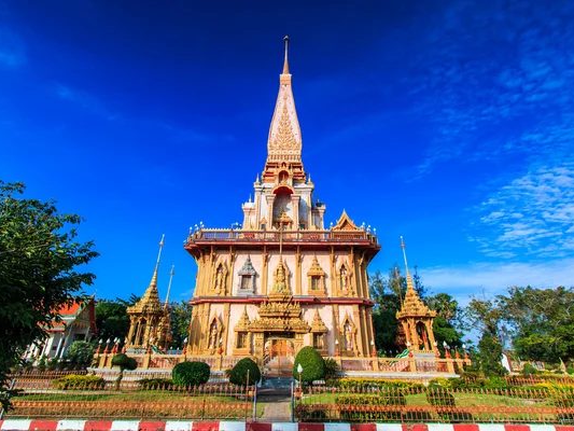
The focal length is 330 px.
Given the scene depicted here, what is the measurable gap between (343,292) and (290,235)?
5717 mm

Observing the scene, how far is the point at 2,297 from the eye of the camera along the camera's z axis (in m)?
5.31

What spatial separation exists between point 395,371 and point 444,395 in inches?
348

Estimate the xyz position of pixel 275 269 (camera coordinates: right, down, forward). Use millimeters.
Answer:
(-859, 3936, 23893)

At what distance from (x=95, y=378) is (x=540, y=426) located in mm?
14975

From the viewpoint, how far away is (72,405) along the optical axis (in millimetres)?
8315

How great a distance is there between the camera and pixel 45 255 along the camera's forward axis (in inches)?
257

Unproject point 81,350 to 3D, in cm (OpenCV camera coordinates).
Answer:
(-1494, 983, 2387)

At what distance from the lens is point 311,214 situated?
3015 centimetres

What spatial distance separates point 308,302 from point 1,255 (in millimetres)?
18802

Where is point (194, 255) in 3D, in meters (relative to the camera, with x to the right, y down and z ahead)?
(-7.36, 3.23, 26.25)

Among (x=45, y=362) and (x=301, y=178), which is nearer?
(x=45, y=362)

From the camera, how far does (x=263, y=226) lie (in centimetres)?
2849

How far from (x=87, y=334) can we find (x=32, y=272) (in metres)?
30.8

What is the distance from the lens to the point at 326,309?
2254cm

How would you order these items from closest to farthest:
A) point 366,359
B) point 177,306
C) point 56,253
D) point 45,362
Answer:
point 56,253 < point 366,359 < point 45,362 < point 177,306

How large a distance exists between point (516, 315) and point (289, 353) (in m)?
36.5

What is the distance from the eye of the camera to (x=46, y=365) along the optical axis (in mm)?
21140

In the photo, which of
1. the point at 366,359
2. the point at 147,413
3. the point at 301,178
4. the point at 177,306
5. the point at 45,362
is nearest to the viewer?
the point at 147,413

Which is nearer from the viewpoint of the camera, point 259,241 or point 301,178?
point 259,241

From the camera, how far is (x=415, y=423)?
7615mm

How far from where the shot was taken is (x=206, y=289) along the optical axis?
23.6m

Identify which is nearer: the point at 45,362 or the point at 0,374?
the point at 0,374
